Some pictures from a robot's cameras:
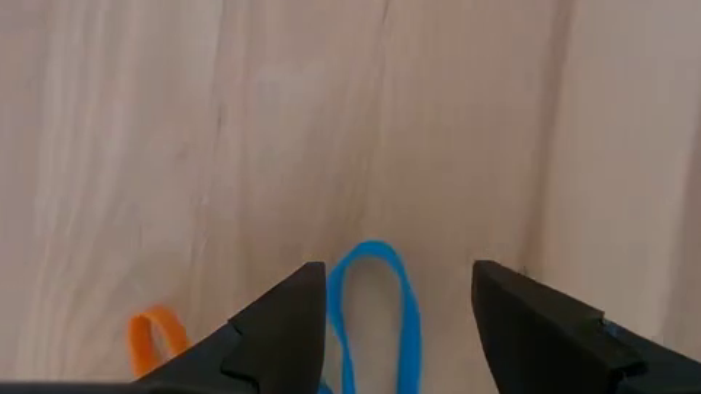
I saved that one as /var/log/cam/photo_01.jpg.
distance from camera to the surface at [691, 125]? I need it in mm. Roughly 136 millimetres from the viewpoint.
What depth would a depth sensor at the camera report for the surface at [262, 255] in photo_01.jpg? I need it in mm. That's 133 millimetres.
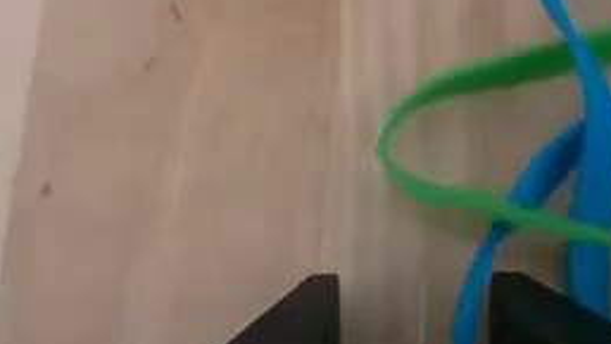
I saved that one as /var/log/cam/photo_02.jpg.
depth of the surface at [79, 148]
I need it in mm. The surface at [79, 148] sits about 118 millimetres away.
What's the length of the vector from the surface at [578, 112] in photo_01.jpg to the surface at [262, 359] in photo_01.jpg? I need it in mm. Best guess: 115 millimetres.
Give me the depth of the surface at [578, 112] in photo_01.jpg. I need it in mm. Its depth is about 135 millimetres.
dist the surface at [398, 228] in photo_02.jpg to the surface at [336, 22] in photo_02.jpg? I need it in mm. Somewhere around 33 millimetres.
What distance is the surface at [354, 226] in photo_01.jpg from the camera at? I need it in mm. Depth: 134 millimetres.
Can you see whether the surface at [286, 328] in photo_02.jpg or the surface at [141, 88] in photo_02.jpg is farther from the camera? The more distant is the surface at [141, 88] in photo_02.jpg.
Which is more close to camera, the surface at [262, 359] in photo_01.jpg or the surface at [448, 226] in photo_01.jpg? That would be the surface at [262, 359] in photo_01.jpg.
